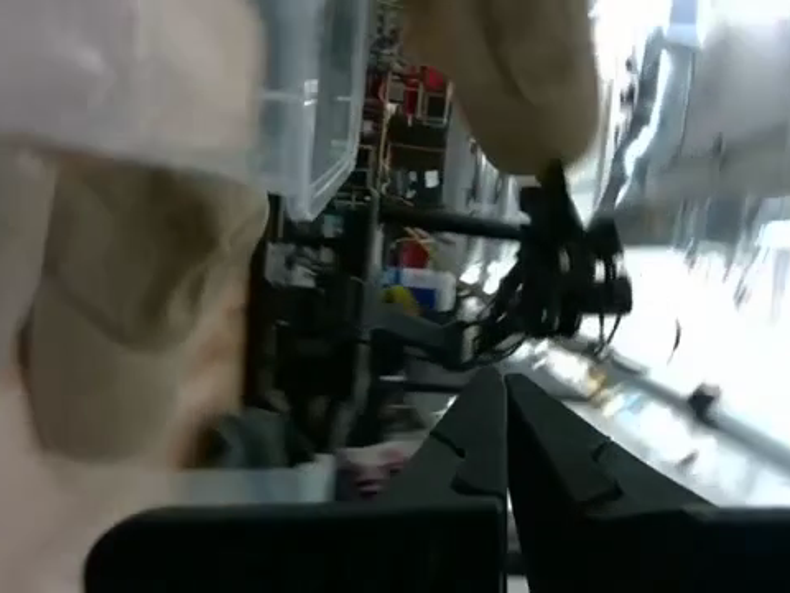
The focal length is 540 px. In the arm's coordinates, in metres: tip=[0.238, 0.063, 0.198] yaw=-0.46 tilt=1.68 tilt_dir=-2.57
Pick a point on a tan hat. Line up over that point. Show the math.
Tan hat: pixel (153, 228)
Where the gripper would land: left of the picture
Error right in the picture ≈ -0.126 m (as if seen from straight overhead; perspective puts the point's pixel right of the landing spot)
Error up in the picture ≈ -0.147 m
Picture right, in the arm's axes = (cos(yaw), sin(yaw)) = (cos(-0.46), sin(-0.46)) = (0.896, -0.444)
Picture up, in the arm's axes = (-sin(yaw), cos(yaw)) = (0.444, 0.896)
Move = error right × picture right + error up × picture up = -0.126 × (0.896, -0.444) + (-0.147) × (0.444, 0.896) = (-0.178, -0.076) m
Target = tip + move = (0.238, 0.063) + (-0.178, -0.076) = (0.060, -0.013) m
Length of the move = √((-0.178)² + (-0.076)²) = 0.194 m
Lined up before moving (within 0.02 m)? 0.194 ≥ 0.02, so no
